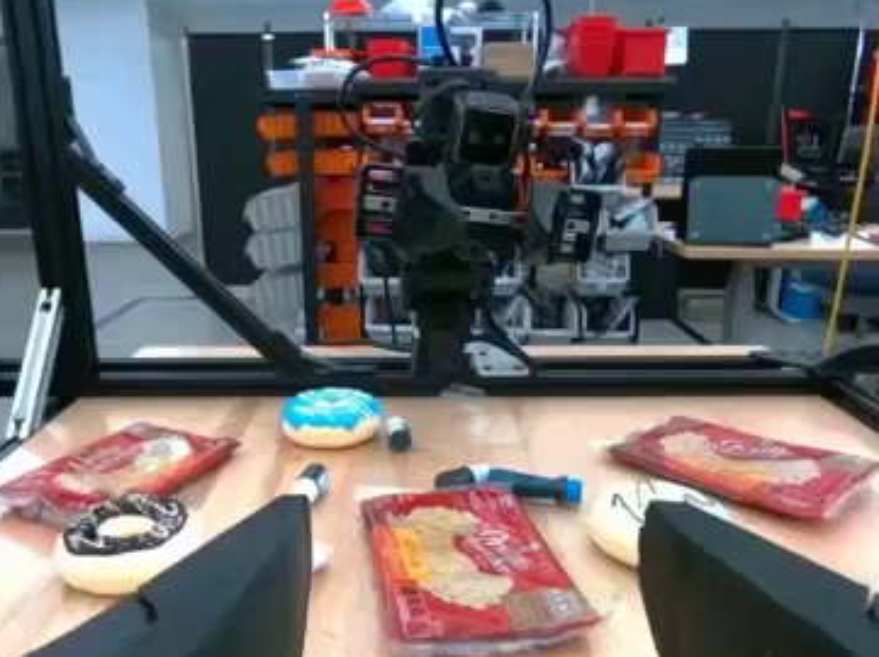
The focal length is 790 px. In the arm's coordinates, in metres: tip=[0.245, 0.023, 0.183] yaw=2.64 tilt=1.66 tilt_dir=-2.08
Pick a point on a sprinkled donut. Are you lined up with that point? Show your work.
Sprinkled donut: pixel (125, 543)
Going straight down, the gripper lands: below the image
Error right in the image ≈ -0.167 m
Error up in the image ≈ 0.302 m
Image right, in the arm's axes = (cos(yaw), sin(yaw)) = (cos(2.64), sin(2.64)) = (-0.877, 0.481)
Image up, in the arm's axes = (-sin(yaw), cos(yaw)) = (-0.481, -0.877)
Move = error right × image right + error up × image up = -0.167 × (-0.877, 0.481) + 0.302 × (-0.481, -0.877) = (0.001, -0.345) m
Target = tip + move = (0.245, 0.023) + (0.001, -0.345) = (0.246, -0.322) m
Length of the move = √(0.001² + (-0.345)²) = 0.345 m
Lined up (within 0.02 m)? 0.345 ≥ 0.02, so no
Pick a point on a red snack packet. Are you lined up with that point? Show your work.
Red snack packet: pixel (480, 597)
Going straight down, the gripper lands: below the image
Error right in the image ≈ 0.029 m
Error up in the image ≈ 0.262 m
Image right, in the arm's axes = (cos(yaw), sin(yaw)) = (cos(2.64), sin(2.64)) = (-0.877, 0.481)
Image up, in the arm's axes = (-sin(yaw), cos(yaw)) = (-0.481, -0.877)
Move = error right × image right + error up × image up = 0.029 × (-0.877, 0.481) + 0.262 × (-0.481, -0.877) = (-0.151, -0.216) m
Target = tip + move = (0.245, 0.023) + (-0.151, -0.216) = (0.094, -0.193) m
Length of the move = √((-0.151)² + (-0.216)²) = 0.264 m
Lined up (within 0.02 m)? 0.264 ≥ 0.02, so no
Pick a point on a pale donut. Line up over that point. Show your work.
Pale donut: pixel (622, 504)
Going straight down, the gripper lands: below the image
Error right in the image ≈ 0.123 m
Error up in the image ≈ 0.340 m
Image right, in the arm's axes = (cos(yaw), sin(yaw)) = (cos(2.64), sin(2.64)) = (-0.877, 0.481)
Image up, in the arm's axes = (-sin(yaw), cos(yaw)) = (-0.481, -0.877)
Move = error right × image right + error up × image up = 0.123 × (-0.877, 0.481) + 0.340 × (-0.481, -0.877) = (-0.271, -0.239) m
Target = tip + move = (0.245, 0.023) + (-0.271, -0.239) = (-0.026, -0.216) m
Length of the move = √((-0.271)² + (-0.239)²) = 0.361 m
Lined up already (within 0.02 m)? 0.361 ≥ 0.02, so no
